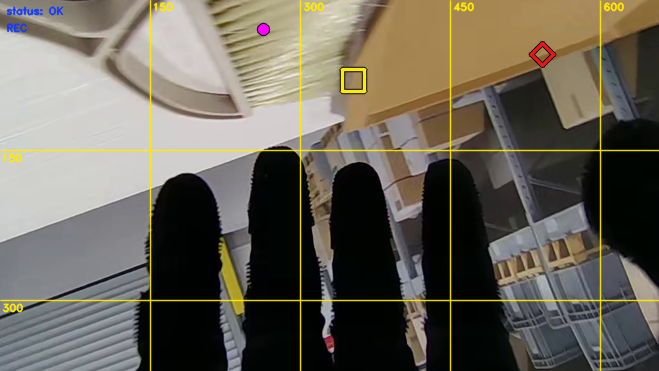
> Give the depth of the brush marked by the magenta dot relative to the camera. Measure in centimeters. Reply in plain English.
Roughly 22.2 centimeters.
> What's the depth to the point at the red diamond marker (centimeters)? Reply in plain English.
41.3 centimeters.
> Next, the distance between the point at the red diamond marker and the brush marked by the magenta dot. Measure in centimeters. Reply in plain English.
~32.0 centimeters
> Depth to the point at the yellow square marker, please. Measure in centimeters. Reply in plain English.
It's 28.1 centimeters away.
